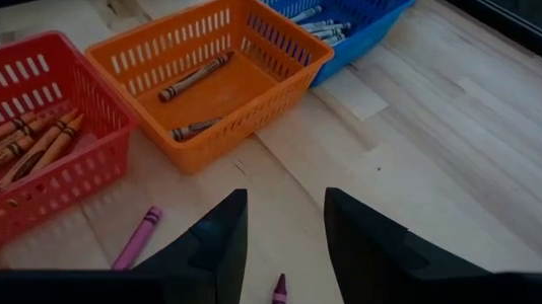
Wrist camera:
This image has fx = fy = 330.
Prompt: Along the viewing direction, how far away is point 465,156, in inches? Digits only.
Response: 12

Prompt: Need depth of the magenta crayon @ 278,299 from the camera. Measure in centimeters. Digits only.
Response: 20

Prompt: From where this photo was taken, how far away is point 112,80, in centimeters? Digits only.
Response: 21

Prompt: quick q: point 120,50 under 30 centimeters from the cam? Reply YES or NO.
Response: YES

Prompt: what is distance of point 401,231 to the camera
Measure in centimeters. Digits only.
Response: 7

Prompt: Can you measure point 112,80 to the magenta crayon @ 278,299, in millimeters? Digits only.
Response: 173

